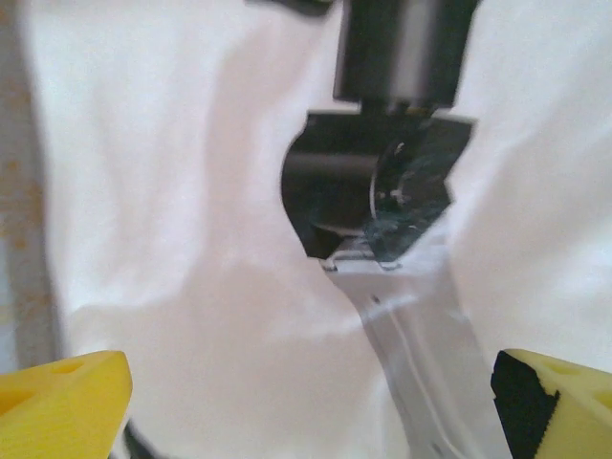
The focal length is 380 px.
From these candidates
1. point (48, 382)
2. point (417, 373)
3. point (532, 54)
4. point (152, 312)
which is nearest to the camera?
point (48, 382)

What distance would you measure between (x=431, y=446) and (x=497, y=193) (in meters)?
0.090

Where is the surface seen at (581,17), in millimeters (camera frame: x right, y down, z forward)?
(73, -56, 98)

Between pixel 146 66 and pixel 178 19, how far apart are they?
0.064ft

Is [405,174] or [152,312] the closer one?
[405,174]

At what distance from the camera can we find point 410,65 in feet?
0.370

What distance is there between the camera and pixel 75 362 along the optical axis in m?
0.084

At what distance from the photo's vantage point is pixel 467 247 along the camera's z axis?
129mm

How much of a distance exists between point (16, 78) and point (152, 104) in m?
0.131

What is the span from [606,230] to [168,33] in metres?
0.151

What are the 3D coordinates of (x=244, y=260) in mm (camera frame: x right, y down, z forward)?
(-21, 11, 141)

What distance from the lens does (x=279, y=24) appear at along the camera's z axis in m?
0.120

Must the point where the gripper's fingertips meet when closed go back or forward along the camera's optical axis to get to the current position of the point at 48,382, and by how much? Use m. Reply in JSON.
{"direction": "back", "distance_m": 0.019}

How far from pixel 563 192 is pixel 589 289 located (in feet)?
0.103

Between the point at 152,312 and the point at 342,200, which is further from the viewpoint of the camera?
the point at 152,312

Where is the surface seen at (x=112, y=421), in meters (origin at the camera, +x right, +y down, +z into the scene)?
(-0.046, 0.046, 0.090)

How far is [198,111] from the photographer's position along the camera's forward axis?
0.434 ft

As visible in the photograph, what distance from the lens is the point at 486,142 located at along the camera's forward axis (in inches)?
4.59

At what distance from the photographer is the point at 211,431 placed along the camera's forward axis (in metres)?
0.151

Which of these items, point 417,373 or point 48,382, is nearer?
point 48,382

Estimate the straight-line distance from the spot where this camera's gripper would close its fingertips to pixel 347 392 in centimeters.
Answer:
5.0

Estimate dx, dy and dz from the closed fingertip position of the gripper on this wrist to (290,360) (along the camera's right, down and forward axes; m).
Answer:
(-0.005, 0.013, 0.046)

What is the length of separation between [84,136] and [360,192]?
10.8cm

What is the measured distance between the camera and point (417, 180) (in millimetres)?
122

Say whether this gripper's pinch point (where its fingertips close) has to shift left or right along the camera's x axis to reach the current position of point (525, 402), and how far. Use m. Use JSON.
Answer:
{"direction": "right", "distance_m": 0.047}

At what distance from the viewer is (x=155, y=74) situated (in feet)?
0.428

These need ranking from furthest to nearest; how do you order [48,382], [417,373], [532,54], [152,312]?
[152,312]
[417,373]
[532,54]
[48,382]
